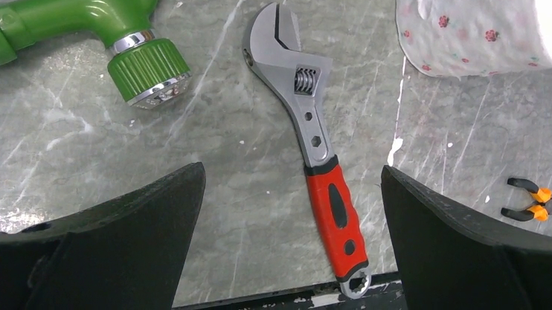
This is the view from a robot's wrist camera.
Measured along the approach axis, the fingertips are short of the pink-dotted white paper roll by 12 cm.
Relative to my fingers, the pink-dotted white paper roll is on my right.
